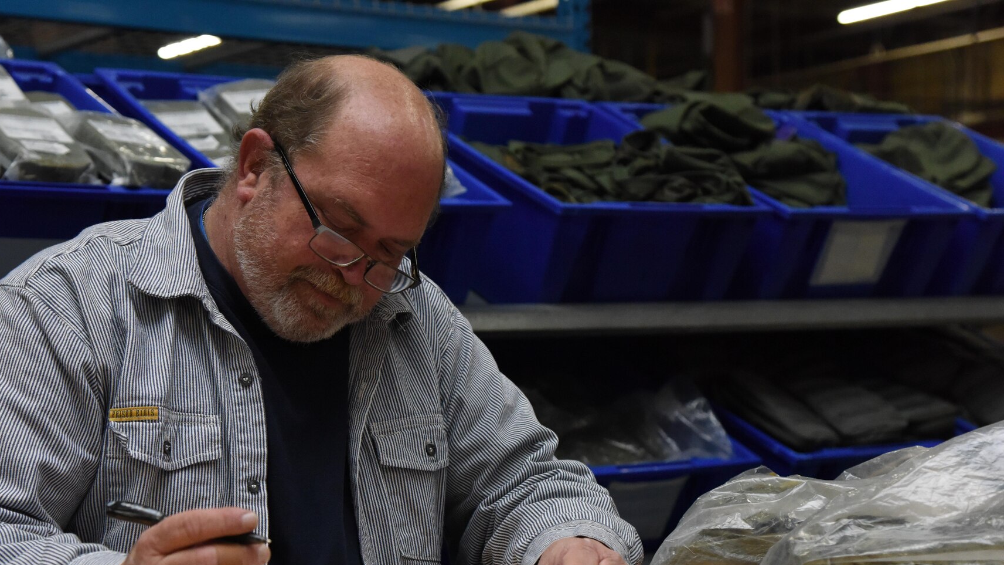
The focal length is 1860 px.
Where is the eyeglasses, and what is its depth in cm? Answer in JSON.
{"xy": [351, 250], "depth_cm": 169.1}
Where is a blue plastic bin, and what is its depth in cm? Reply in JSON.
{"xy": [436, 244], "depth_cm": 230.8}
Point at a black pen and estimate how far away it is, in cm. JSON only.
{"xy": [159, 516], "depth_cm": 135.9}
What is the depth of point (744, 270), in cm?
263.3
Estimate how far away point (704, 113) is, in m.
2.728
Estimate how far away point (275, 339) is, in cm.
178.3
